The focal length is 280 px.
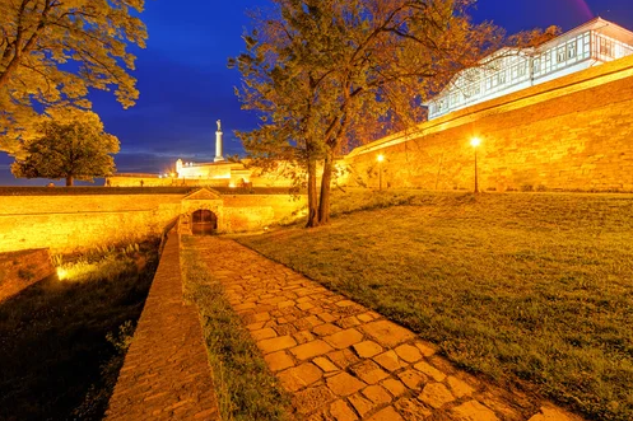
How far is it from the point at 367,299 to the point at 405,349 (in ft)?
4.13

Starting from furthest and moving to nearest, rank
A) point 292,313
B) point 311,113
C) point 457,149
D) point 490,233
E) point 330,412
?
1. point 457,149
2. point 311,113
3. point 490,233
4. point 292,313
5. point 330,412

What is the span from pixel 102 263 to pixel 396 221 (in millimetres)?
13755

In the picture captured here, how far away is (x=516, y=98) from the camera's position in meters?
14.4

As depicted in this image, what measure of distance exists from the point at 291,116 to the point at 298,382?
798cm

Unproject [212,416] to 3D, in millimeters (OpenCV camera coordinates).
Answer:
(-643, 1293, 1898)

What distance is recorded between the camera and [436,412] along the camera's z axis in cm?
209

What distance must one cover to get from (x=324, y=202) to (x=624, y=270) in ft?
28.4

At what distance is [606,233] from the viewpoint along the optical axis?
19.0 feet

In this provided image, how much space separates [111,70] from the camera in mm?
7380

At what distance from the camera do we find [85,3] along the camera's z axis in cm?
569

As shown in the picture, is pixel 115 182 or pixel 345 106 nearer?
pixel 345 106

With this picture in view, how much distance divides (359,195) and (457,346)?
1589 cm

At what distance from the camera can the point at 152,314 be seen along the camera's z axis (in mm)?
3644

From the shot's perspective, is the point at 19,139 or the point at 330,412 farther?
the point at 19,139

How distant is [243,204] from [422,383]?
67.8 ft

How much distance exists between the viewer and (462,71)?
29.2 ft

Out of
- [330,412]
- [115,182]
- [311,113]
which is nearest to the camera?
[330,412]

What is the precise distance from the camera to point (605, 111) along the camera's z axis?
10445 mm

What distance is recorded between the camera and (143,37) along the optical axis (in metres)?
7.14

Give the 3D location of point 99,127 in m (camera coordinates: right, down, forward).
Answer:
(-17.47, -6.89, 23.65)

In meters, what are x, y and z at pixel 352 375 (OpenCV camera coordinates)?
(0.35, 1.49, 2.60)
